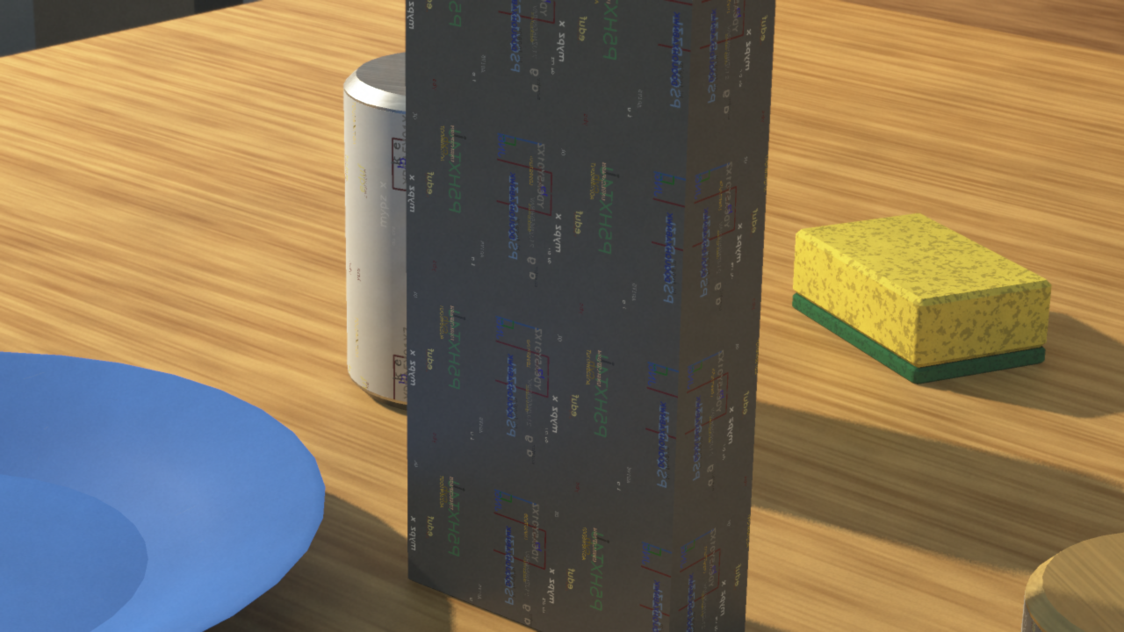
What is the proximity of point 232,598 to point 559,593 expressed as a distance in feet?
0.293

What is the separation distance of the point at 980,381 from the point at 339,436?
0.749 feet

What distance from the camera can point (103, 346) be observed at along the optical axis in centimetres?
87.4

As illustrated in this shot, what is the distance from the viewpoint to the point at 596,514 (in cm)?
64.9

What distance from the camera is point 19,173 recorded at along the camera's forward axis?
1.069 meters

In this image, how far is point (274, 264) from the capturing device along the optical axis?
961 millimetres

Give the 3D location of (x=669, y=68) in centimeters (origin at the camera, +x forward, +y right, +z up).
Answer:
(59.4, 2.6, 6.1)

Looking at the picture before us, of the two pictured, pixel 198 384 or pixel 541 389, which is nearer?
pixel 541 389

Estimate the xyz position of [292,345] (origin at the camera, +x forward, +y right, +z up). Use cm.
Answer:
(87.8, -9.7, -1.1)

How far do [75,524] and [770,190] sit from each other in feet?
1.413

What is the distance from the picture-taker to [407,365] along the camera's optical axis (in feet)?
2.229

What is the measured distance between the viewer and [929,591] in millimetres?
703

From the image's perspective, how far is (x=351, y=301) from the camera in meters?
0.825

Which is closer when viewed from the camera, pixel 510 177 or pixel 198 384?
pixel 510 177

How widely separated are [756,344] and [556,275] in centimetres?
5.7

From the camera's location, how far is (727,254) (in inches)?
24.53

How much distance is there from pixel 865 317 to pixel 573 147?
28.0 cm

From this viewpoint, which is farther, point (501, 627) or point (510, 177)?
point (501, 627)

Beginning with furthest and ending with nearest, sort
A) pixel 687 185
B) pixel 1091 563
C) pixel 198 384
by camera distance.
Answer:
pixel 198 384
pixel 1091 563
pixel 687 185

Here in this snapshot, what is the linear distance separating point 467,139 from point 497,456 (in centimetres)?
8.9

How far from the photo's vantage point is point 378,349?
81.7 cm

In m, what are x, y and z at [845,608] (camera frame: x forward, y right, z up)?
(0.692, 0.081, -0.083)

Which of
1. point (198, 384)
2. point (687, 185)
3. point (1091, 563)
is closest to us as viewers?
point (687, 185)
